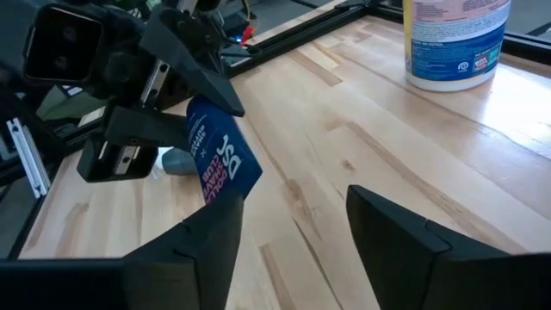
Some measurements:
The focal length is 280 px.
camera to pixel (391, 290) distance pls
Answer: 7.8cm.
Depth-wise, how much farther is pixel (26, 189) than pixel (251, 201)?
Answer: 19.1cm.
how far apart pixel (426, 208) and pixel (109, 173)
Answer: 27.2cm.
